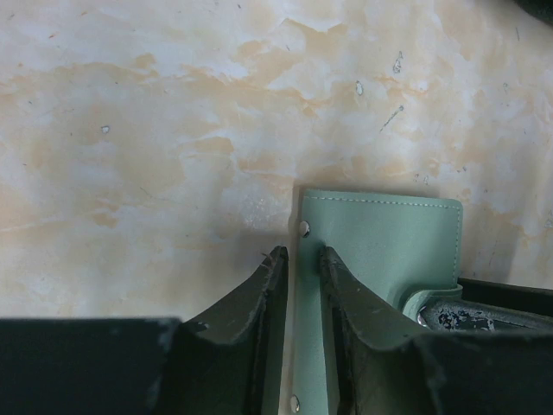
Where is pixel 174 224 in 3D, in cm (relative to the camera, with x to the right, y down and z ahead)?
(-3.6, 0.6, 13.6)

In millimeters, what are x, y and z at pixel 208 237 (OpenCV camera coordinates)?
(-25, 11, 141)

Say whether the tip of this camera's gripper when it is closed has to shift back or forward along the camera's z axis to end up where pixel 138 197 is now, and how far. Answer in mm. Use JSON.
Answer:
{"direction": "back", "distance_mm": 18}

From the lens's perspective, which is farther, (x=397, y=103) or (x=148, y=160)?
(x=397, y=103)

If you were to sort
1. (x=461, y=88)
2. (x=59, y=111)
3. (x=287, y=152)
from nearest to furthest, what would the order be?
1. (x=59, y=111)
2. (x=287, y=152)
3. (x=461, y=88)

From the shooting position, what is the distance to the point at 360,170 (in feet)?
0.544

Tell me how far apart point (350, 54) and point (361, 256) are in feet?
0.283

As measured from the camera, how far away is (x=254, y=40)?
0.141 meters

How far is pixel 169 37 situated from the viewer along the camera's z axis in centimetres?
13.0

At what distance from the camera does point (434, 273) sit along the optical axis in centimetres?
16.8

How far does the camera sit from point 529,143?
21.3cm

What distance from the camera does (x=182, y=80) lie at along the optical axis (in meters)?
0.133

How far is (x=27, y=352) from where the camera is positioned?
0.108 ft

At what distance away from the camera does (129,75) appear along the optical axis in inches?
4.95

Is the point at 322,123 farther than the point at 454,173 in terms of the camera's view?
No

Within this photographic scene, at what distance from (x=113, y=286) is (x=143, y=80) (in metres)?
0.070

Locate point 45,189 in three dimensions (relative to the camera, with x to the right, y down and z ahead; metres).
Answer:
(-0.071, -0.005, 0.120)

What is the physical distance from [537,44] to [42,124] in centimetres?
25.3

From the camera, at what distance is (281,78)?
14.7 cm

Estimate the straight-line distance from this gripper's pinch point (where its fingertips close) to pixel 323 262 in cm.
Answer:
2.5

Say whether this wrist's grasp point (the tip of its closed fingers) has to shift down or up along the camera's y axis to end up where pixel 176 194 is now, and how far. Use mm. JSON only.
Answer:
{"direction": "up", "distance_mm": 24}

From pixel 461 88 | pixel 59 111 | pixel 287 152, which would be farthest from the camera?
pixel 461 88

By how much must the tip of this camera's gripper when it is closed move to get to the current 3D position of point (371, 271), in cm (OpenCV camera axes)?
(3.1, 0.8, 0.9)

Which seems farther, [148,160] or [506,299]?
[506,299]

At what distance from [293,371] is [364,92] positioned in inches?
4.91

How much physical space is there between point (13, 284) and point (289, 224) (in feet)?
0.309

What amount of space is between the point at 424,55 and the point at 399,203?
0.246ft
